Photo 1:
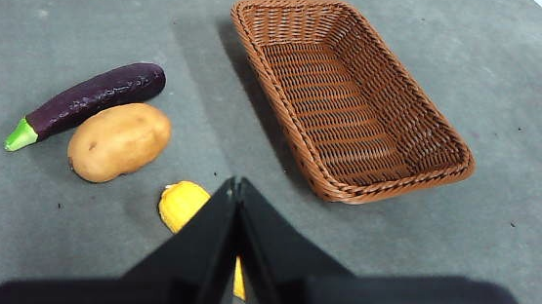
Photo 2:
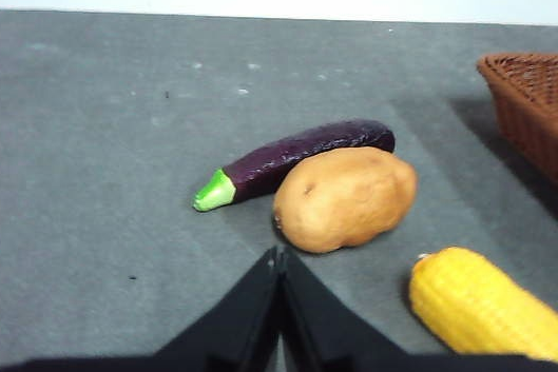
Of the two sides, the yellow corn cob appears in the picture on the right.
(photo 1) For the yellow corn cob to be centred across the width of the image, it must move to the right.
